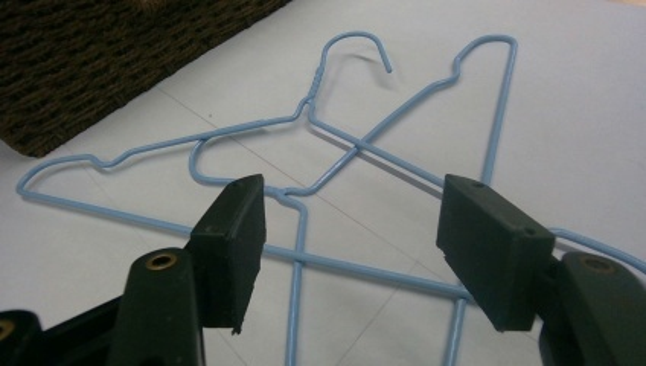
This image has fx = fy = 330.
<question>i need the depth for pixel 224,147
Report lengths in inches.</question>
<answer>about 9.8 inches</answer>
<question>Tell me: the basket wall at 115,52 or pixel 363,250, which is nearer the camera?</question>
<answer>pixel 363,250</answer>
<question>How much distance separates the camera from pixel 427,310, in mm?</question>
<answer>about 156 millimetres</answer>
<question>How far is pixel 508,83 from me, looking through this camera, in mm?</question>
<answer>about 238 millimetres</answer>
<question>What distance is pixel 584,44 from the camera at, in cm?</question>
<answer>about 25.2 centimetres</answer>
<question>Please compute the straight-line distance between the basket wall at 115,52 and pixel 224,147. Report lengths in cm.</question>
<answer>about 13.7 centimetres</answer>
